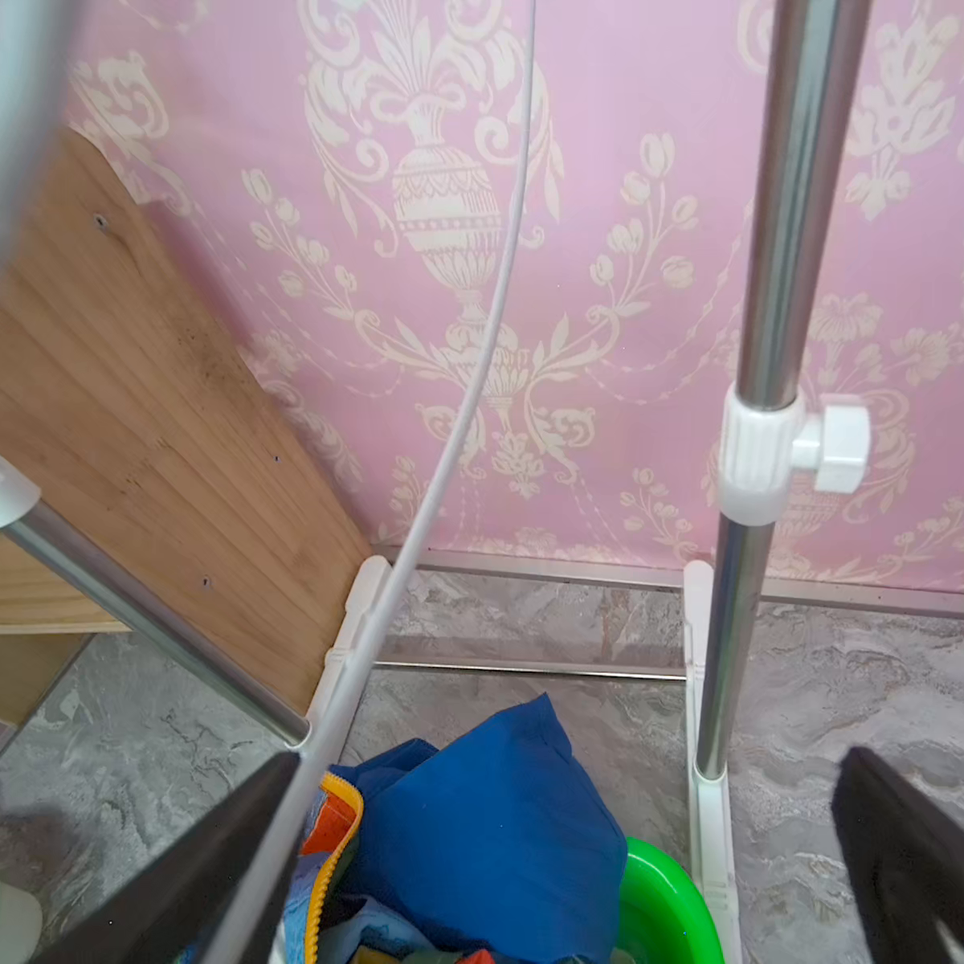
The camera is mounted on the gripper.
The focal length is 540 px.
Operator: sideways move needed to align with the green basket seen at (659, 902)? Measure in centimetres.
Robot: 6.3 centimeters right.
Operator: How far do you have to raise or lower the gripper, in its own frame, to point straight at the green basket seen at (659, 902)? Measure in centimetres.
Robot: 31.2 centimeters down.
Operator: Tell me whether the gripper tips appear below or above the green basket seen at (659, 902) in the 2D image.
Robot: Above.
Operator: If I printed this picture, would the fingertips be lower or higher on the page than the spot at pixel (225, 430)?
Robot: Lower.
